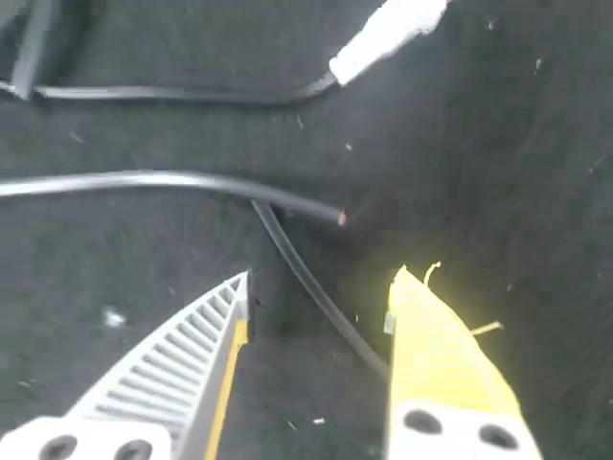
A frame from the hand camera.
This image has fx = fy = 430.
> Guess how far the spot at 371,99 is from the lens.
1. 154 millimetres
2. 79 millimetres
1
> What depth would a depth sensor at the camera report for the spot at 479,119?
1. 160 millimetres
2. 90 millimetres
3. 51 millimetres
1
> In the actual world, the spot at 565,444 is how far from the spot at 329,24?
1. 184 millimetres
2. 818 millimetres
3. 388 millimetres
4. 1725 millimetres
1
